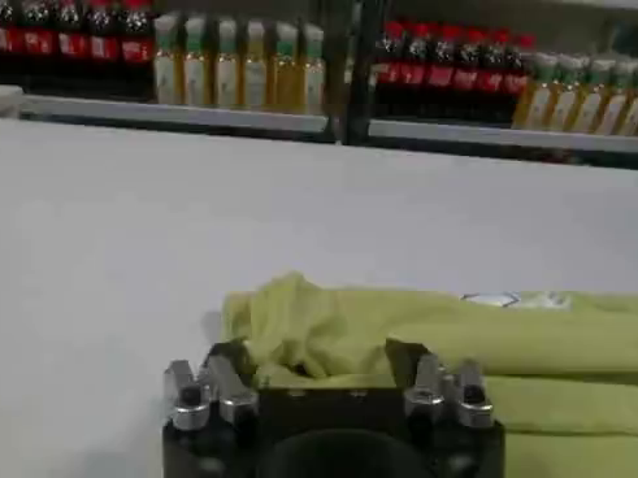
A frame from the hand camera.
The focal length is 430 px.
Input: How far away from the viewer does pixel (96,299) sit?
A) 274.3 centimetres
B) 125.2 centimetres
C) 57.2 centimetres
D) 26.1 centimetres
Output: D
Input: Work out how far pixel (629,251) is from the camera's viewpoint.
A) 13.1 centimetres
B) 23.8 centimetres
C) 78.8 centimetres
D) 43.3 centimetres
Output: D
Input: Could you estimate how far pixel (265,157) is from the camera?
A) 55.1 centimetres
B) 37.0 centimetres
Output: A
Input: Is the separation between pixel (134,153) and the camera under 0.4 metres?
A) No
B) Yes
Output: A
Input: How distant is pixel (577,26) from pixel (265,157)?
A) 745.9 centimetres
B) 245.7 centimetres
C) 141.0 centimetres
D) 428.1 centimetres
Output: C
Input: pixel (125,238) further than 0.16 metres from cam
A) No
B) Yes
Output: B
